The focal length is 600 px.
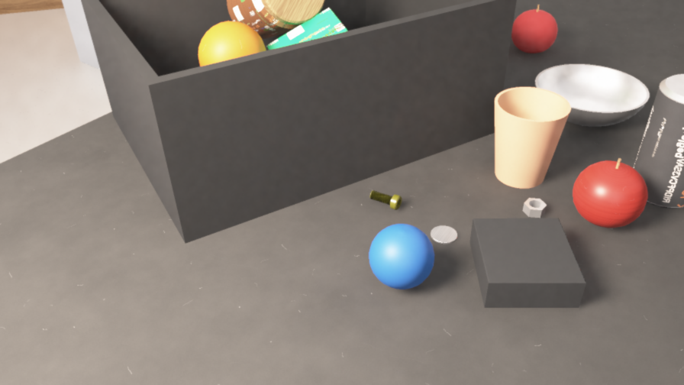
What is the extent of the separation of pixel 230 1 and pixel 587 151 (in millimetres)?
468

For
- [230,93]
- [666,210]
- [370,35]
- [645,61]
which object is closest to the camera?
[230,93]

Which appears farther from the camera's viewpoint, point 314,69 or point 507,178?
point 507,178

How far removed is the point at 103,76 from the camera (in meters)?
0.752

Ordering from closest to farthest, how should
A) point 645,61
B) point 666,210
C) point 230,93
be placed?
point 230,93
point 666,210
point 645,61

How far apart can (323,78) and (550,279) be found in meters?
0.273

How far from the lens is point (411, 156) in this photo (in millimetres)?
691

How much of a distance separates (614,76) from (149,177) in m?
0.603

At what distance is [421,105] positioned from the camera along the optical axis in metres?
0.658

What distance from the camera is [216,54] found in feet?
2.112

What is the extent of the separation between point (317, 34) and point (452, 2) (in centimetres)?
17.7

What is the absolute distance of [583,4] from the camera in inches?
43.63

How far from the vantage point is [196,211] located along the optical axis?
0.577 m

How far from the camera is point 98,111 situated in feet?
8.106

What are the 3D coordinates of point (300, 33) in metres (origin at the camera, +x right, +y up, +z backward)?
(-0.047, 0.181, -0.685)

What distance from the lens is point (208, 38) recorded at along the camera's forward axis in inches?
25.64

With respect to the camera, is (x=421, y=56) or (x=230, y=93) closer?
(x=230, y=93)

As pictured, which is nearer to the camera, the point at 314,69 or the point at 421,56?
the point at 314,69

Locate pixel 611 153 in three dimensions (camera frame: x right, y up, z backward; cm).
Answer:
(31.5, 4.6, -70.3)

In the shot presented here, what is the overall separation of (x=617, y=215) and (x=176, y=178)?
0.409 meters

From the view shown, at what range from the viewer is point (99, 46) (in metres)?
0.693

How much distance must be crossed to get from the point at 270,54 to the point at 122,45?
0.143m

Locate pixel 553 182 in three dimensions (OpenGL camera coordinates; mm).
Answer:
(232, 11, -659)
